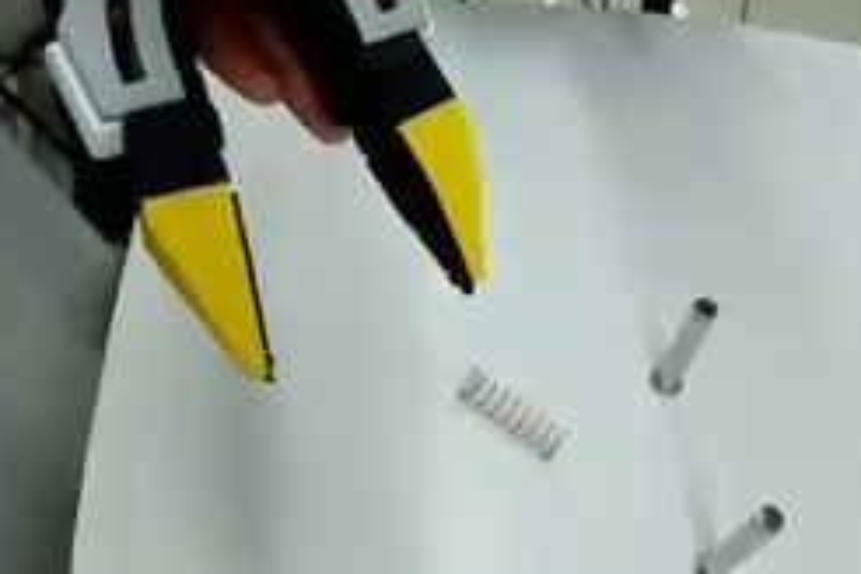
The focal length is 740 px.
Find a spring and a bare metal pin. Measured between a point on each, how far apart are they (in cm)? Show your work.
Spring: pixel (488, 400), depth ~ 32.2 cm
Bare metal pin: pixel (670, 376), depth ~ 31.9 cm
Offset across the image ~ 8.5 cm
Depth offset = 32.2 - 31.9 = 0.3 cm
Total distance = sqrt(offset across the image**2 + depth offset**2) = sqrt(8.5**2 + 0.3**2) = 8.5 cm
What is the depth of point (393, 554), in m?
0.285
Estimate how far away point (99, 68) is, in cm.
15.2
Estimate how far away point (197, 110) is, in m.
0.161
